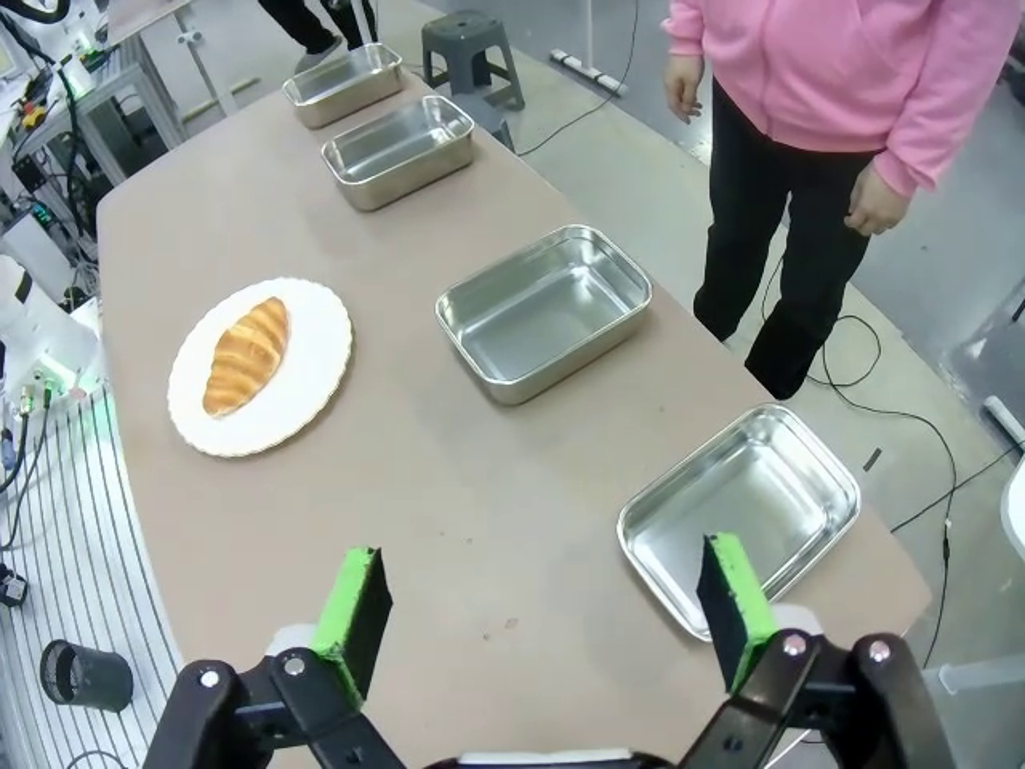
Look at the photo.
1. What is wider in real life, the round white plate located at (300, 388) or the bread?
round white plate
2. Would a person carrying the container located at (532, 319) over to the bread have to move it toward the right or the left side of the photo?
left
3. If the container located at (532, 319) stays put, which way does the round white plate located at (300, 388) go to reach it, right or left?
right
